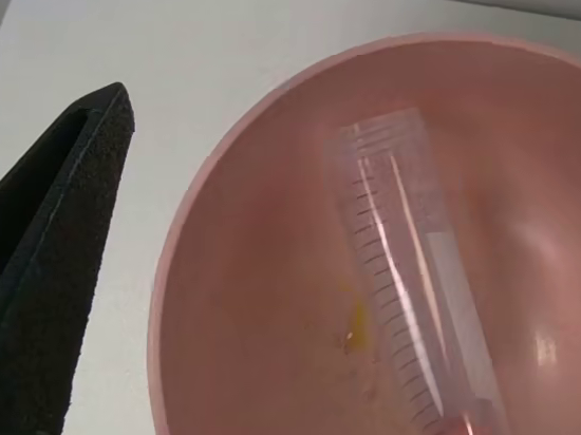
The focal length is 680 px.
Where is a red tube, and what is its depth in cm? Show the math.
Position in the image: (414, 299)
Opposite edges: (375, 320), (471, 293)
Size in pixels = sqrt((471 - 375)^2 + (320 - 293)^2) = 100 px
Actual size: about 3.2 cm
Distance from the camera = focal length * actual size / size in pixels = 680 * 3.2 / 100 = 21.8 cm
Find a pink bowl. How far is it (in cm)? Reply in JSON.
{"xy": [231, 172], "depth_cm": 17.2}
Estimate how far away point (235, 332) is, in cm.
18.6
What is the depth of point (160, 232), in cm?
23.6
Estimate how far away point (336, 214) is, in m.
0.217
